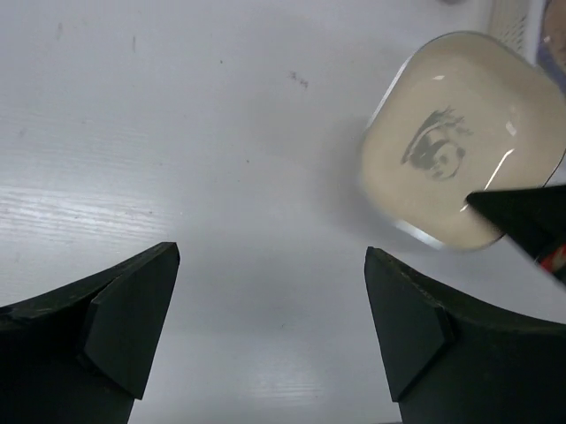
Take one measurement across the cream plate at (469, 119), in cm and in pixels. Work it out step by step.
Actual size ≈ 15.9 cm
Opposite edges: (402, 225), (521, 58)
Apparent size = √((521 − 402)² + (225 − 58)²) = 205 px
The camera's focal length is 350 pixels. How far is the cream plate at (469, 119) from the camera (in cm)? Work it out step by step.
Depth = focal length × actual size / apparent size = 350 × 15.9 / 205 = 27.1 cm
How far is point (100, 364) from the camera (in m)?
0.089
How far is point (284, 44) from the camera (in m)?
0.397
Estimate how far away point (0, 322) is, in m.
0.064
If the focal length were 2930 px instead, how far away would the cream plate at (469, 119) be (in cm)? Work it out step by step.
Depth = focal length × actual size / apparent size = 2930 × 15.9 / 205 = 227.3 cm
